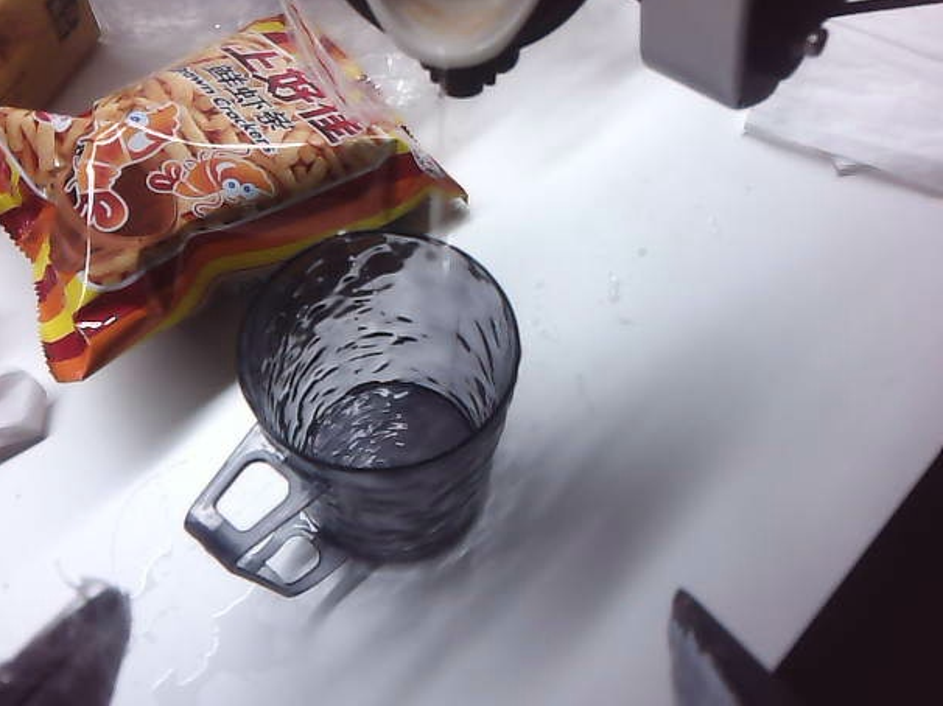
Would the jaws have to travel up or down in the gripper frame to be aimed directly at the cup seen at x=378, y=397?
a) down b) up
a)
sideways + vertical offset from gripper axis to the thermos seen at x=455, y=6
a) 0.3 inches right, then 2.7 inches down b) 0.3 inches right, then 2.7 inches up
b)
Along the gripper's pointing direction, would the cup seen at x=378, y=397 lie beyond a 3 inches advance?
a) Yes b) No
a)
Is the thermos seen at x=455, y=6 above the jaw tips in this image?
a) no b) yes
b)
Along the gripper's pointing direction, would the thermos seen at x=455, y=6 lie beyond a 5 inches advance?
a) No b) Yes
a)
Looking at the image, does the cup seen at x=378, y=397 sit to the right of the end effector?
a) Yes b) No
b)
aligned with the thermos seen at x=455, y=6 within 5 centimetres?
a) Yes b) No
b)
